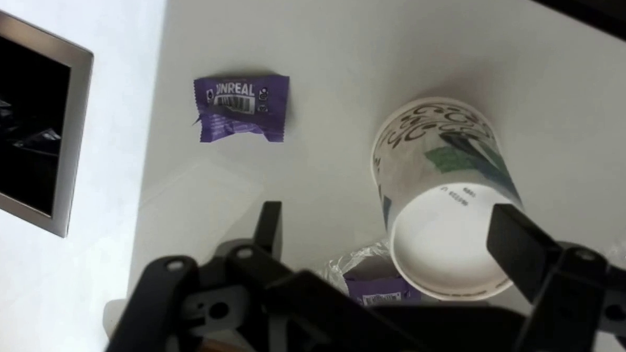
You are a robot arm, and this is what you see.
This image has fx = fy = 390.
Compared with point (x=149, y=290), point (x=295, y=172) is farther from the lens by 210 mm.
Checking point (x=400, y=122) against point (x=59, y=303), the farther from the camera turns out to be point (x=59, y=303).
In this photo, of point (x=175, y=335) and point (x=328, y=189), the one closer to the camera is point (x=175, y=335).
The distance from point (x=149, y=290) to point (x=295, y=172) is 214 mm.
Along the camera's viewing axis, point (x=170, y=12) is 281 mm out.
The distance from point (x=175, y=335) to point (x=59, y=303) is 428 mm.
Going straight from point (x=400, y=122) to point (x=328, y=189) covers 85 mm.
